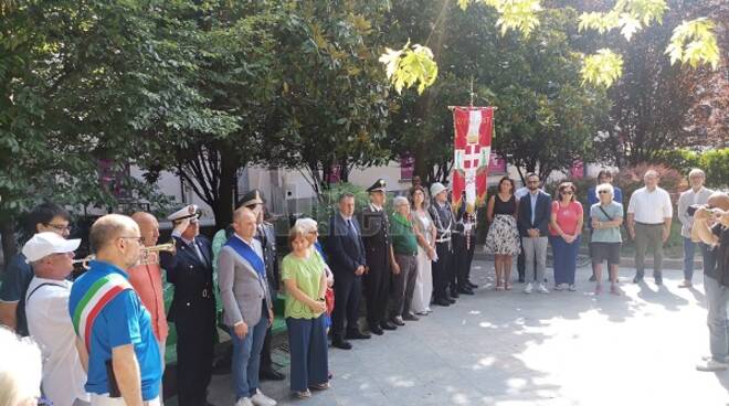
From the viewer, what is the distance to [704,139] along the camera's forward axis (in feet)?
56.6

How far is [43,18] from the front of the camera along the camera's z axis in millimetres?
4977

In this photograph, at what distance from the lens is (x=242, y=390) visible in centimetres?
485

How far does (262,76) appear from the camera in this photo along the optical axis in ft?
24.6

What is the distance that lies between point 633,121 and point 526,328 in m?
12.1

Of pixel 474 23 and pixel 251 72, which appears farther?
pixel 474 23

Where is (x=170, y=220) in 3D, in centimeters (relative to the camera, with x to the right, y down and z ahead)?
(-151, 13, 481)

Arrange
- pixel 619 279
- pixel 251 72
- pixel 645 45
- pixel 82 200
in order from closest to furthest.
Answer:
pixel 82 200, pixel 251 72, pixel 619 279, pixel 645 45

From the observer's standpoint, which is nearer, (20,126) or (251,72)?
(20,126)

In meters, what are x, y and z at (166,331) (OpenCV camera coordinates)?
(-1.37, 0.89, 4.27)

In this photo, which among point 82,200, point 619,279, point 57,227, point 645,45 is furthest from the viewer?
point 645,45

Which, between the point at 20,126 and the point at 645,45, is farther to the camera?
the point at 645,45

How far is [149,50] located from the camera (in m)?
5.39

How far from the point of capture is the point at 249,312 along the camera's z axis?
15.8 ft

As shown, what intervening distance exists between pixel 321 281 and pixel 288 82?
11.4 ft

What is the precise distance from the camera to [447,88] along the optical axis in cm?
1048

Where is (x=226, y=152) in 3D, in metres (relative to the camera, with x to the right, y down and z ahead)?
(-2.18, -0.80, 9.79)

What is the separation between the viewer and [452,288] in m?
8.95

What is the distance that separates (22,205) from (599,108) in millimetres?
11223

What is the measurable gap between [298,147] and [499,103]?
361 cm

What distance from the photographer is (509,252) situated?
361 inches

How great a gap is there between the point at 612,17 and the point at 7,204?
16.5 feet

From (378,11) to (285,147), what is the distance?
2.60 metres
